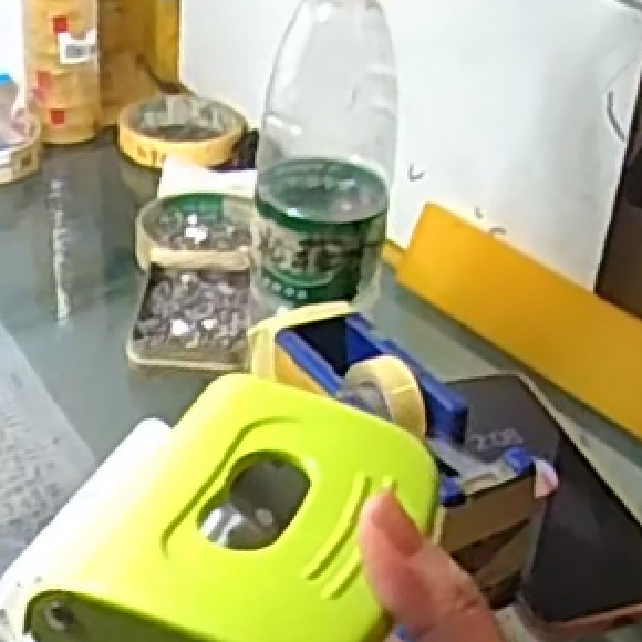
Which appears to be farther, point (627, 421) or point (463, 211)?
point (463, 211)

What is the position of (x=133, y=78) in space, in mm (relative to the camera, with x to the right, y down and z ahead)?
(-144, -187, 947)

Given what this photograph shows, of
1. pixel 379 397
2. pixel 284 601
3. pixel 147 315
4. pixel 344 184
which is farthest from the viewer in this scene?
pixel 147 315

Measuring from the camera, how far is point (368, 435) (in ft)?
1.06

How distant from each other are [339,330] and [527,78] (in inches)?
7.83

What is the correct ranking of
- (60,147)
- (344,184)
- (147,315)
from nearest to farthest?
1. (344,184)
2. (147,315)
3. (60,147)

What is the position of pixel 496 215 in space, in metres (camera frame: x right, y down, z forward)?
(0.099, -0.059, 0.694)

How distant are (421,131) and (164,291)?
181mm

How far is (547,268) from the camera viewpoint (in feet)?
2.15

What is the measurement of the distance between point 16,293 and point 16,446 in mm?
394

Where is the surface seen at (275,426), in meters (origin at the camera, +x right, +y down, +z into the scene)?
(-0.012, 0.027, 0.318)

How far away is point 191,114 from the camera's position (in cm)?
90.3

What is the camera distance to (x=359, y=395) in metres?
0.49

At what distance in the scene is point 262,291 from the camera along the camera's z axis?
584mm

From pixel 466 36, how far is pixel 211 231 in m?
0.19

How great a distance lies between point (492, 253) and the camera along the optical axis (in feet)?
2.23

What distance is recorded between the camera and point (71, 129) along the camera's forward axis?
2.858ft

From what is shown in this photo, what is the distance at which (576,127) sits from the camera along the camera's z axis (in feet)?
2.04

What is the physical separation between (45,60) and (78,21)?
3.6cm

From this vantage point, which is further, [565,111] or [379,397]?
[565,111]

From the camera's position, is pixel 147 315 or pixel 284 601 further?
pixel 147 315

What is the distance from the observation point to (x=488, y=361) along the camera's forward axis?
692mm

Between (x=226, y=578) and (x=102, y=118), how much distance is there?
67.3cm
